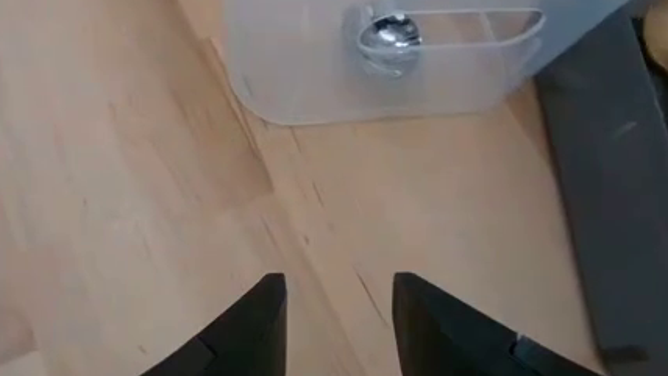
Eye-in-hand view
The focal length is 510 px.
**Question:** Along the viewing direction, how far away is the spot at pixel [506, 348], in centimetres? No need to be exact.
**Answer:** 7 centimetres

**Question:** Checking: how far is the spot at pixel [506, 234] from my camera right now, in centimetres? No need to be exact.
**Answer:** 20 centimetres

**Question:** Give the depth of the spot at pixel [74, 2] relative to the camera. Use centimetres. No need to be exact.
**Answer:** 20 centimetres

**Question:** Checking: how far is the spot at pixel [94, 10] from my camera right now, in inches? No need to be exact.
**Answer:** 8 inches

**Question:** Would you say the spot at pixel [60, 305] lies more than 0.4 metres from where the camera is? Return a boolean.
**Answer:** false

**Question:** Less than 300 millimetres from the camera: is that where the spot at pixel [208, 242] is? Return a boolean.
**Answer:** true

